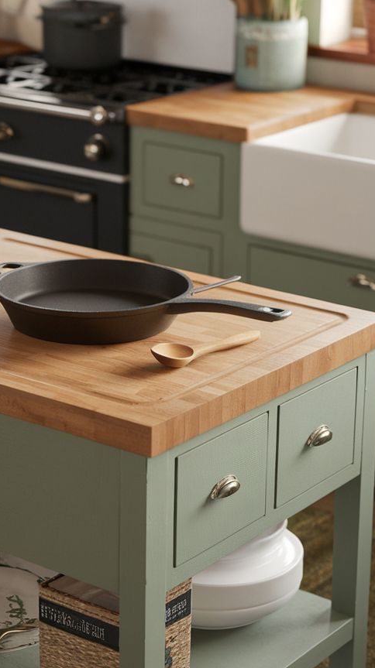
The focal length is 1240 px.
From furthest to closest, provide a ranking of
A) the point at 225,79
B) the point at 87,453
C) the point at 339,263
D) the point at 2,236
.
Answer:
the point at 225,79 > the point at 339,263 > the point at 2,236 > the point at 87,453

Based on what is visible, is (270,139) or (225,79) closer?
(270,139)

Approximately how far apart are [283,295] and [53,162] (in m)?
1.93

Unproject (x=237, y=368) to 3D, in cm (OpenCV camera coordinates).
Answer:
(7, 5, 172)

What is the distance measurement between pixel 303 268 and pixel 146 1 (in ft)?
4.75

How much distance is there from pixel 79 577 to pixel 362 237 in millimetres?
1819

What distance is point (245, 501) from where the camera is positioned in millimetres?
1739

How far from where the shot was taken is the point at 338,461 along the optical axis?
1.94 meters

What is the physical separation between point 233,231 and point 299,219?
0.24 meters

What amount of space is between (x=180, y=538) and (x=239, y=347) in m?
0.32

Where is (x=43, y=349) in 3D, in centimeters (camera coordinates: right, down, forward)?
(-21, 2, 177)

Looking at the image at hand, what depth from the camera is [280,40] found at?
3856mm

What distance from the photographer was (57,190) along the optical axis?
12.5 feet

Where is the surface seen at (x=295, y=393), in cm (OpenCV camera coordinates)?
(16, 9, 180)

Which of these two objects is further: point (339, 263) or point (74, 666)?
point (339, 263)

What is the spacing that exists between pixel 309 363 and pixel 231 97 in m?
2.19

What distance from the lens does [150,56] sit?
174 inches

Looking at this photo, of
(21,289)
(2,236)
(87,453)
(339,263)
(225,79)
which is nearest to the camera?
(87,453)

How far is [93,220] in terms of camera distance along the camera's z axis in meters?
3.78

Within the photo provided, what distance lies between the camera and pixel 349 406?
6.37ft

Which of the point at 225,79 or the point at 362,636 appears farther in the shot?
the point at 225,79

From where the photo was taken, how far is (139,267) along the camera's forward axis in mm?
1955

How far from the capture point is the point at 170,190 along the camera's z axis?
3627mm
